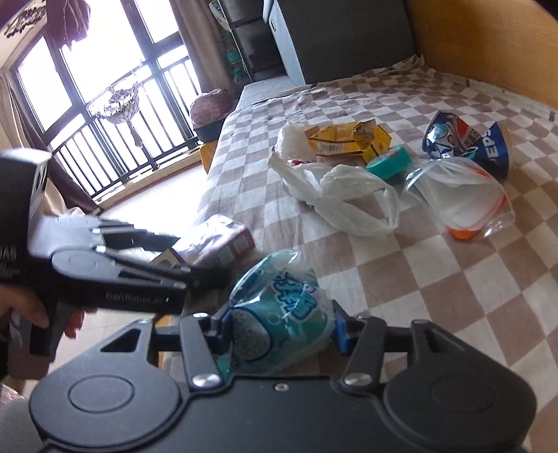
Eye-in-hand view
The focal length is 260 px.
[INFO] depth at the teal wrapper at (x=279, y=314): 11.5 centimeters
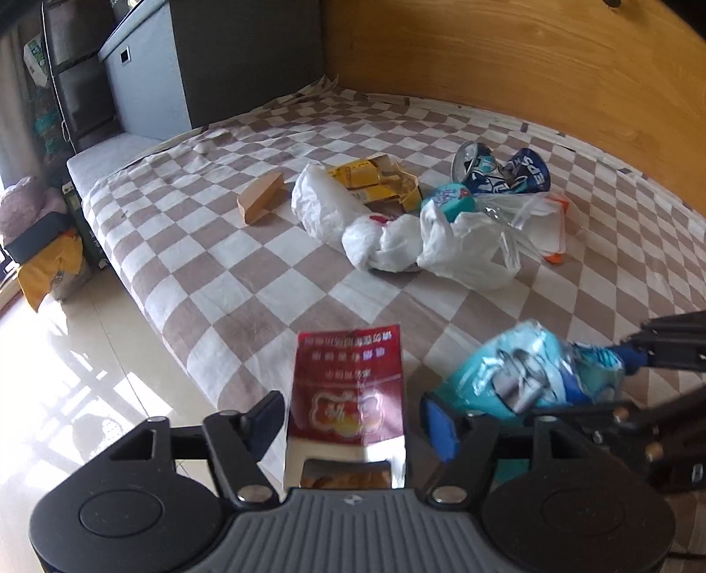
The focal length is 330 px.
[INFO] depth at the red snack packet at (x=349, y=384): 14.2 centimeters
